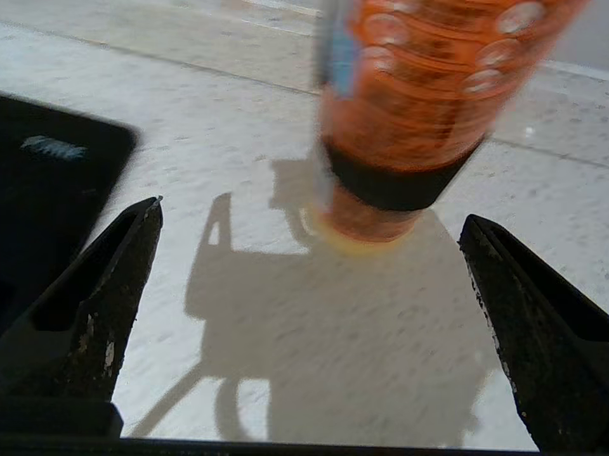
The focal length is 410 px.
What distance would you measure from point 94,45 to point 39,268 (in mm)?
149

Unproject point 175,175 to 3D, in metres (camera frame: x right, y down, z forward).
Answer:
(-0.068, -0.028, 0.213)

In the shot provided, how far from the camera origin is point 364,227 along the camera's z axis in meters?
0.183

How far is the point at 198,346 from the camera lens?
0.586 ft

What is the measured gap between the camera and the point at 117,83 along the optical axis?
0.237 meters

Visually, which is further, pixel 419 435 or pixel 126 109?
pixel 126 109

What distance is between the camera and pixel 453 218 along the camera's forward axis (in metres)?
0.214

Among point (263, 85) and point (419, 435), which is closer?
point (419, 435)

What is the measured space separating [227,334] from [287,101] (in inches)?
5.28

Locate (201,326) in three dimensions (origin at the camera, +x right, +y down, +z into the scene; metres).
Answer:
(-0.047, 0.045, 0.182)

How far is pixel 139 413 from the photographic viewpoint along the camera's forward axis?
166 millimetres

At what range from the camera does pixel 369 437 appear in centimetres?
17.0

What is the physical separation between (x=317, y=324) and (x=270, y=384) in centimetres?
3.3

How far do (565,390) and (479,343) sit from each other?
12.0 centimetres

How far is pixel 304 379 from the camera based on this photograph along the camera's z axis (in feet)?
0.580

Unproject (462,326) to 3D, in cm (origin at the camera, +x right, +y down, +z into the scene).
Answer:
(7.2, 4.5, 19.2)

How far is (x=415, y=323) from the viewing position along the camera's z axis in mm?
191

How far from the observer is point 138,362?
0.570ft

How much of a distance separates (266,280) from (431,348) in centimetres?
8.0

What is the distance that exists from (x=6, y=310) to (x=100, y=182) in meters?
0.075

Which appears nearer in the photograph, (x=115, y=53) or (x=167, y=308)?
(x=167, y=308)
